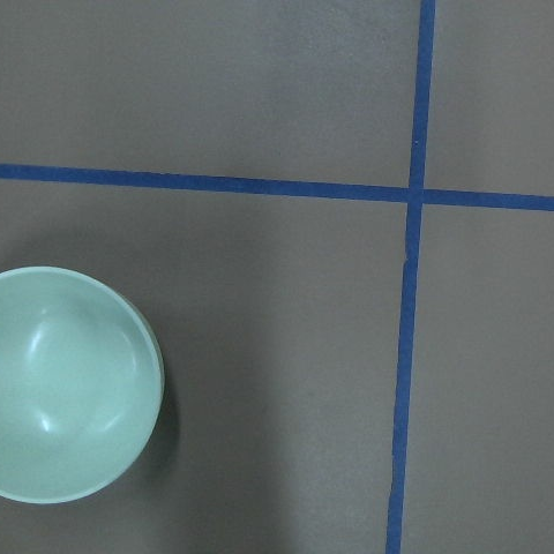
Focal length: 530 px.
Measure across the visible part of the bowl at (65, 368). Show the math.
Actual size ~ 13.2 cm
Opposite edges: (65, 269), (65, 501)
Size in the image = 501 - 269 = 232 px
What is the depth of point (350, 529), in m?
0.361
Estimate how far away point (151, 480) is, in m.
0.358
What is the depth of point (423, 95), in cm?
35.7
